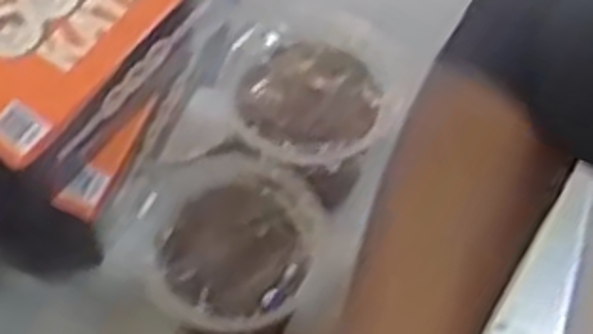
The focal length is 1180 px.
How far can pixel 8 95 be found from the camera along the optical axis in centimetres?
57.1

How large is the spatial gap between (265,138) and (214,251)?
7.0cm

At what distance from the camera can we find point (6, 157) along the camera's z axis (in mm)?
562

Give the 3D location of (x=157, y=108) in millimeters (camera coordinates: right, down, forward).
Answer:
(-78, -33, 657)

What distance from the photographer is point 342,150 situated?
0.58 m

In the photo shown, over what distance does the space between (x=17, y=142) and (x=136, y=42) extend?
0.08m

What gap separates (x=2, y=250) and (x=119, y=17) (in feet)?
0.57

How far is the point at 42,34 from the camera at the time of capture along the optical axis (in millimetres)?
590

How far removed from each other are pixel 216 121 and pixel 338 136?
121mm

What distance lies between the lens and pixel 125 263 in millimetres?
693

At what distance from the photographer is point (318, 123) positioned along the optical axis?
2.001 ft

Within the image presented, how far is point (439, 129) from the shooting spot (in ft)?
1.34

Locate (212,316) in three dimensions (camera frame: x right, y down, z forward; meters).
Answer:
(-0.039, 0.069, 0.546)

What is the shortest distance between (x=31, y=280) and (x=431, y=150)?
0.35 meters

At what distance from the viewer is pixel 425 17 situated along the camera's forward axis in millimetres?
810

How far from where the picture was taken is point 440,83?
0.41 meters

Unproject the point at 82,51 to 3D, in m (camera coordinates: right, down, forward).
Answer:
(-0.107, -0.058, 0.581)
